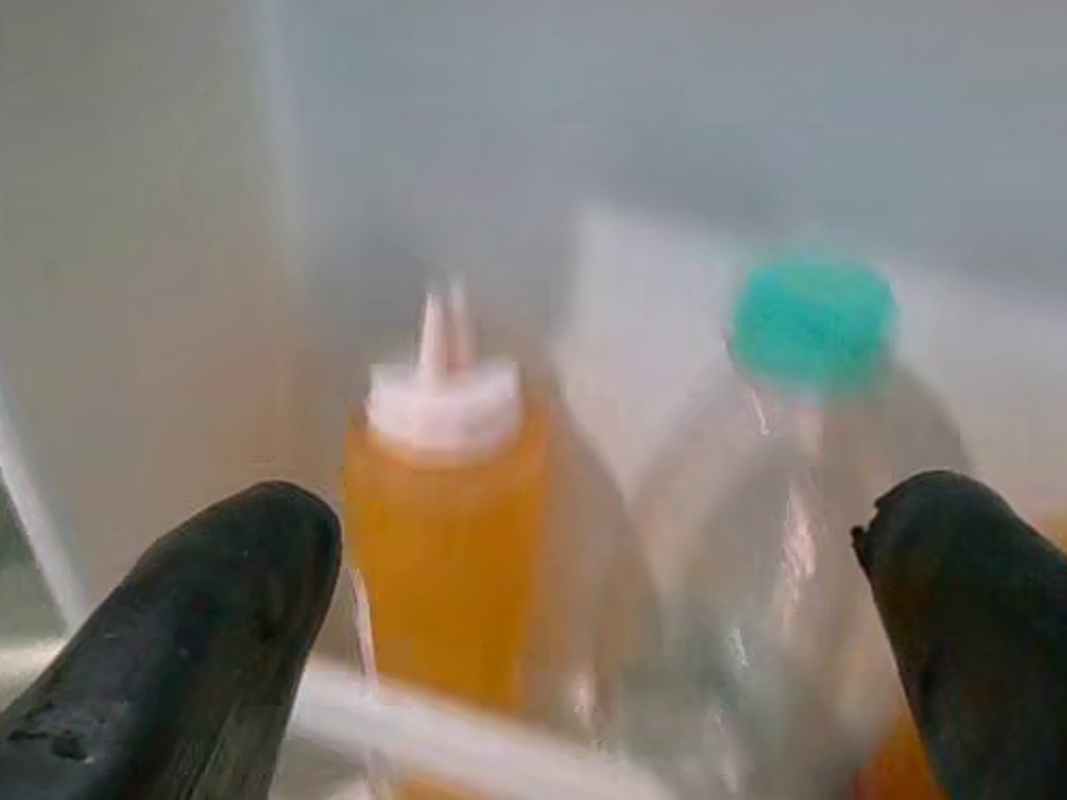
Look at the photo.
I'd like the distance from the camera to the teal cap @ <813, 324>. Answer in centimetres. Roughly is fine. About 15 cm from the camera.
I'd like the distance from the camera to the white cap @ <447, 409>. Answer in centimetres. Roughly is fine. About 19 cm from the camera.
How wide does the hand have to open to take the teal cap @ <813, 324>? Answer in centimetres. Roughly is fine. 3 cm, roughly.
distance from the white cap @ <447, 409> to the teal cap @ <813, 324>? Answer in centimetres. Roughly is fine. Close to 8 cm.
